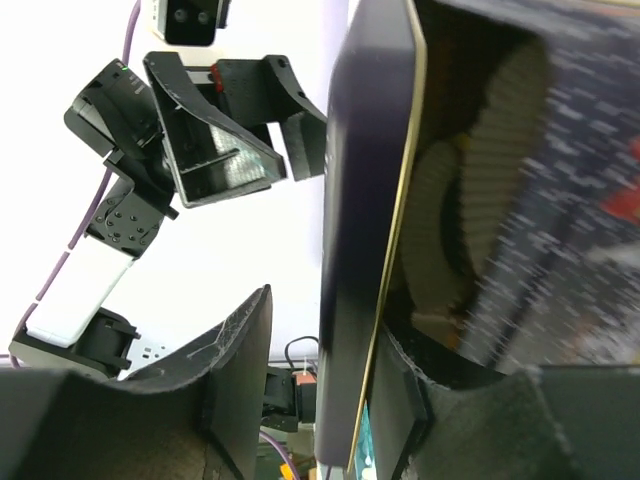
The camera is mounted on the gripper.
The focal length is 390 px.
The camera is separated from the point at (456, 358) by 8.0 cm.
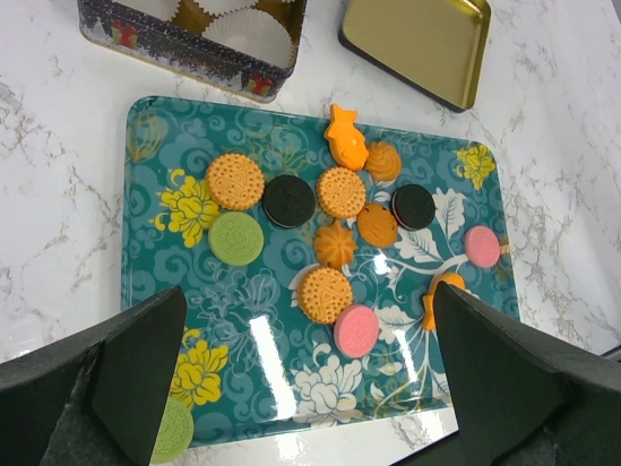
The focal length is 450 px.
The camera is separated from the point at (5, 206) by 30.7 cm.
